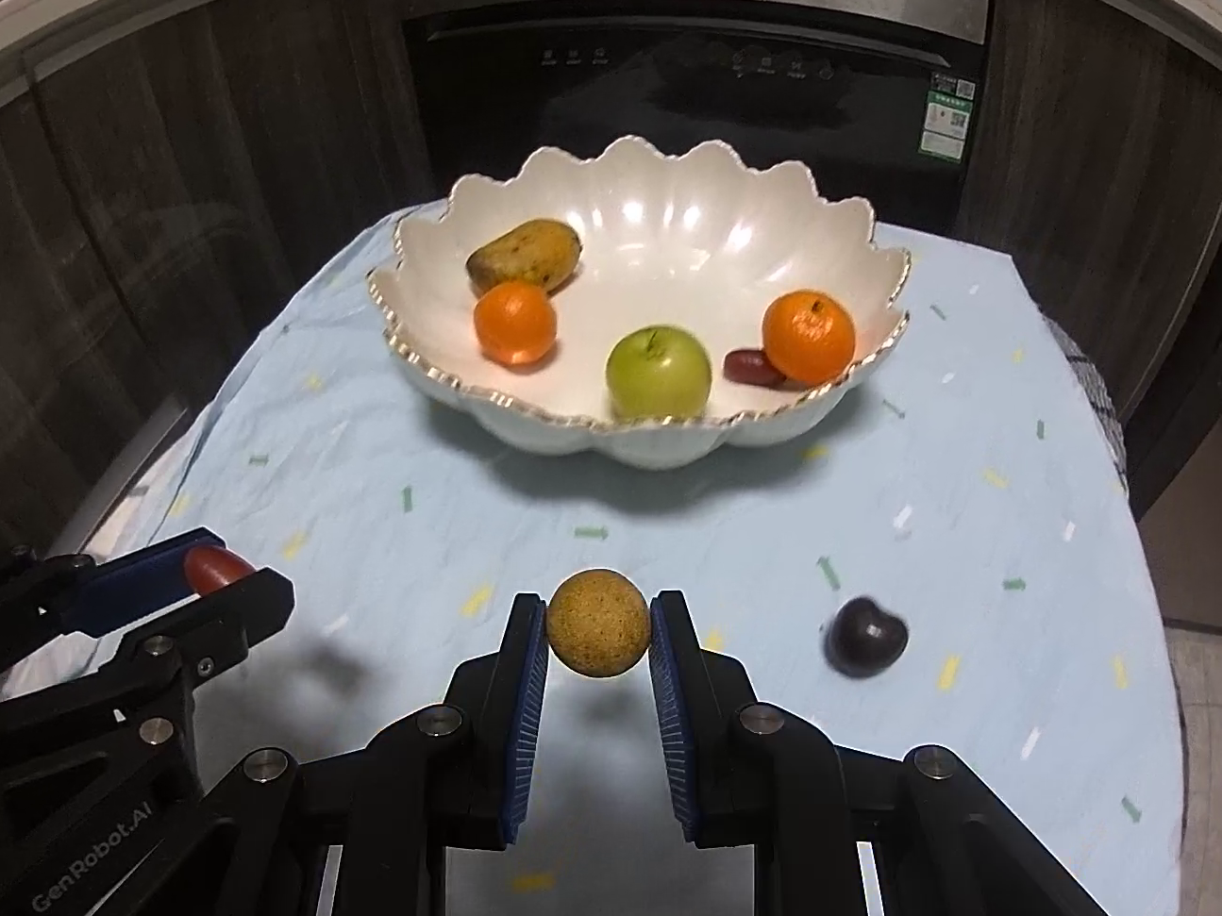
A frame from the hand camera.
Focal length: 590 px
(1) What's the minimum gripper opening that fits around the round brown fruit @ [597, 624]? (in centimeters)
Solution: 2.1 centimeters
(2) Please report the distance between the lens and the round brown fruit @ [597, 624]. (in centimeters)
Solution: 11.0 centimeters
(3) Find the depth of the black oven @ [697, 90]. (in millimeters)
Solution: 470 millimeters
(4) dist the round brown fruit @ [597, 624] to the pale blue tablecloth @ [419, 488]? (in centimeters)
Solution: 18.2 centimeters
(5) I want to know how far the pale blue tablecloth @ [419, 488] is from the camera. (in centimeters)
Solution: 27.0 centimeters
